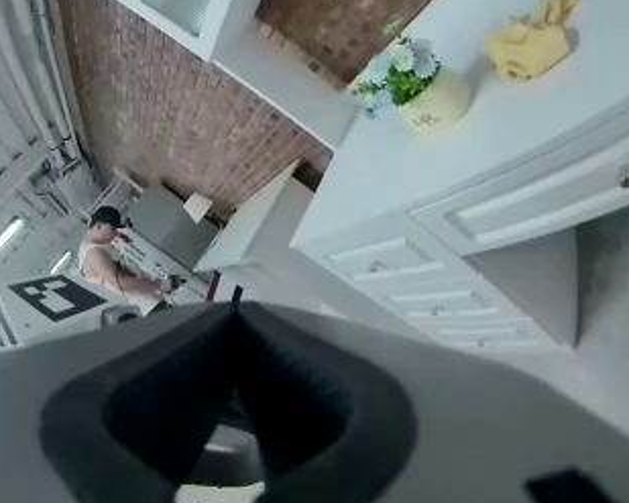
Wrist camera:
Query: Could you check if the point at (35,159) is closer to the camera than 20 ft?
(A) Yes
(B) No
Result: (A)
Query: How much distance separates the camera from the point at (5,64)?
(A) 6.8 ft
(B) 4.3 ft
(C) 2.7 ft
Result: (B)
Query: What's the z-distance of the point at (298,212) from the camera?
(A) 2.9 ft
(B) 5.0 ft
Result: (B)
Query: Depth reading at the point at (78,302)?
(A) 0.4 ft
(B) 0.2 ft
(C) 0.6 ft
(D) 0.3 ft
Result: (C)
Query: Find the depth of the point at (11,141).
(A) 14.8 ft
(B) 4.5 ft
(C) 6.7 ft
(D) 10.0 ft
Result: (C)
